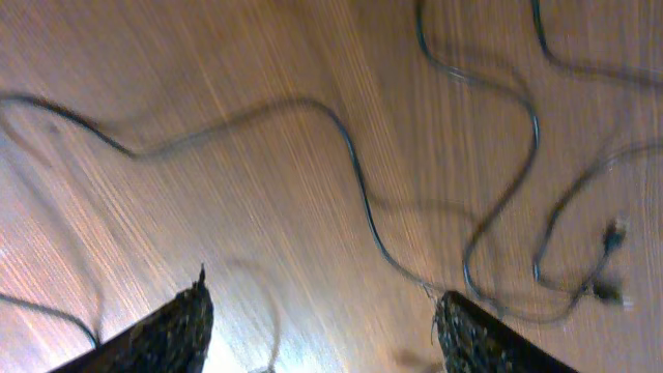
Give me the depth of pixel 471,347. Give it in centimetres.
8.0 cm.
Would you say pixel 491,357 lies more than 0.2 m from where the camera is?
No.
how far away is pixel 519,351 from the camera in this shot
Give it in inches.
2.5 in.
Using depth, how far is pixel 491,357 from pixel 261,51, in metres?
0.192 m.
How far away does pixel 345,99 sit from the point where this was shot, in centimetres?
21.5 cm.
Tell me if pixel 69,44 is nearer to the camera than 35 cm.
Yes.
